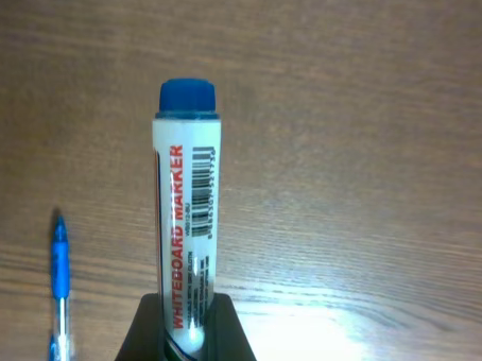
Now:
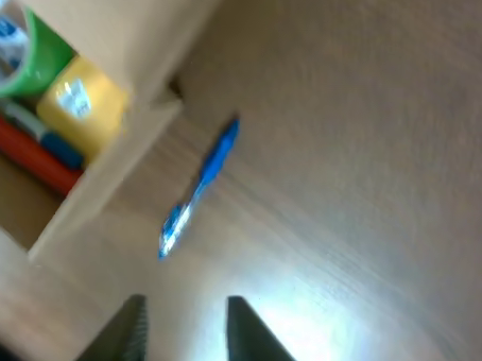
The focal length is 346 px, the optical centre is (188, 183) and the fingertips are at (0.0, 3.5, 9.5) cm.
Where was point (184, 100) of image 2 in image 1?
out of view
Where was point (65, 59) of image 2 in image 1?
out of view
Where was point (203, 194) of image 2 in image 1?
[70, 310]
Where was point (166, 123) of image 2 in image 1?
out of view
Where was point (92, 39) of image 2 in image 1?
out of view
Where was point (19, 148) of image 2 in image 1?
out of view
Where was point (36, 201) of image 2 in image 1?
out of view
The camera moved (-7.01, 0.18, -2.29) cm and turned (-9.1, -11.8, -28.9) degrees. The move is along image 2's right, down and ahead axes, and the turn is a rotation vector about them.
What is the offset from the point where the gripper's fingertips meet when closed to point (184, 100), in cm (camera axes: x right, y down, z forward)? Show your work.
In image 1: out of view, so can't triangulate
Depth: about 28.0 cm
Right of the camera = (x - centre x) * depth / focal length = (184 - 188) * 28.0 / 346 = -0.3 cm
Down from the camera = (y - centre y) * depth / focal length = (100 - 183) * 28.0 / 346 = -6.7 cm
Offset = (right, down, depth) - fingertips = (-0.3, -6.7, 28.0) - (0.0, 3.5, 9.5) = (-0.3, -10.2, 18.5) cm
Is that point where the fingertips would close? no
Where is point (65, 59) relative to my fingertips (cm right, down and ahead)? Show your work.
In image 1: out of view, so can't triangulate
Depth: about 27.7 cm
Right of the camera = (x - centre x) * depth / focal length = (65 - 188) * 27.7 / 346 = -9.8 cm
Down from the camera = (y - centre y) * depth / focal length = (59 - 183) * 27.7 / 346 = -9.9 cm
Offset = (right, down, depth) - fingertips = (-9.8, -9.9, 27.7) - (0.0, 3.5, 9.5) = (-9.8, -13.4, 18.2) cm
Is that point where the fingertips would close? no
